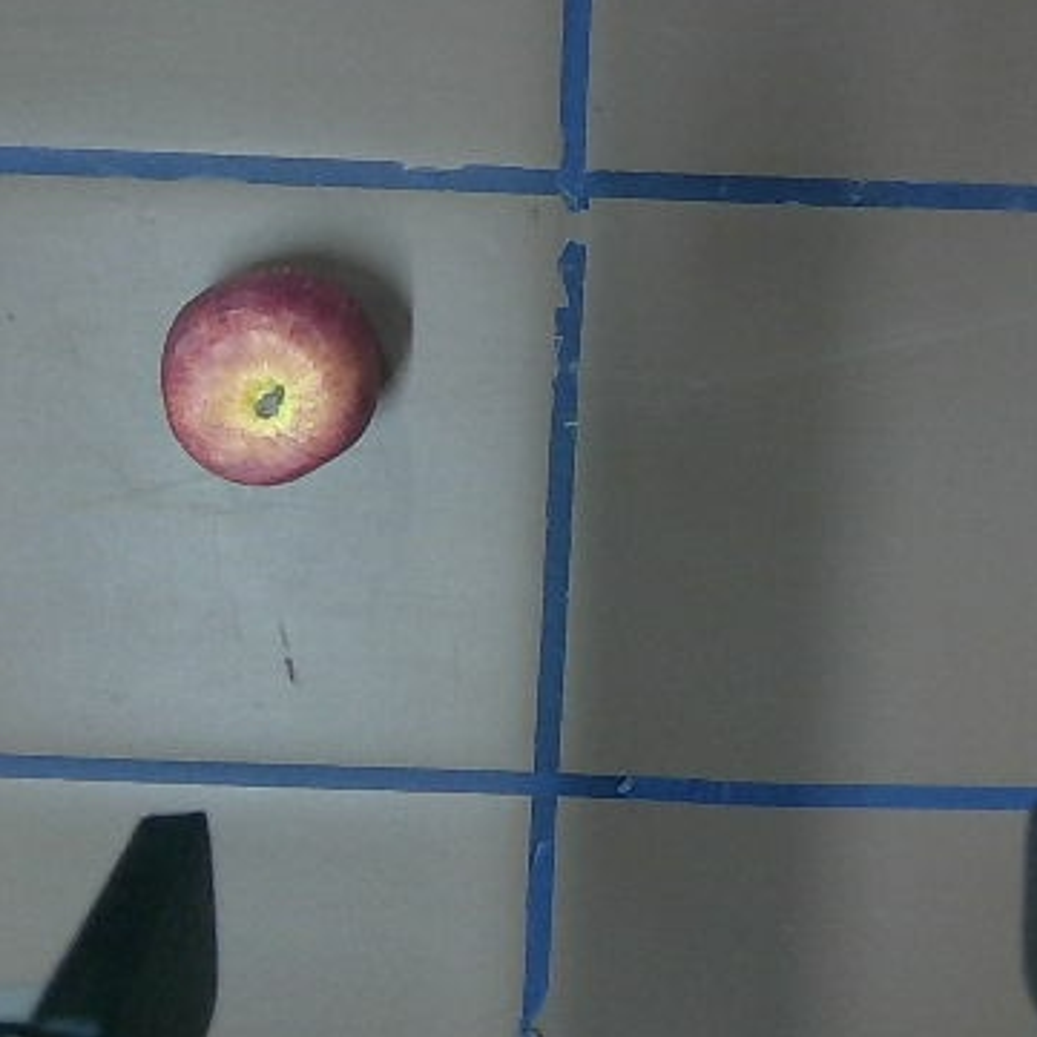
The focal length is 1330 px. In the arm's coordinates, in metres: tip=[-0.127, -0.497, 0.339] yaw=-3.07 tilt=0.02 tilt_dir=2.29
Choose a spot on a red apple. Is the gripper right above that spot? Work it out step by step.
Red apple: pixel (274, 380)
Going straight down, the gripper lands at: (537, 394)
Offset right in the image: about -0.088 m
Offset up in the image: about 0.016 m
Image right, in the arm's axes = (cos(yaw), sin(yaw)) = (cos(-3.07), sin(-3.07)) = (-0.997, -0.072)
Image up, in the arm's axes = (-sin(yaw), cos(yaw)) = (0.072, -0.997)
Move = offset right * image right + offset up * image up = -0.088 * (-0.997, -0.072) + 0.016 * (0.072, -0.997) = (0.089, -0.010) m
Target = tip + move = (-0.127, -0.497) + (0.089, -0.010) = (-0.038, -0.507) m
Length of the move = sqrt(0.089^2 + (-0.010)^2) = 0.090 m
Lined up (within 0.02 m)? 0.090 >= 0.02, so no
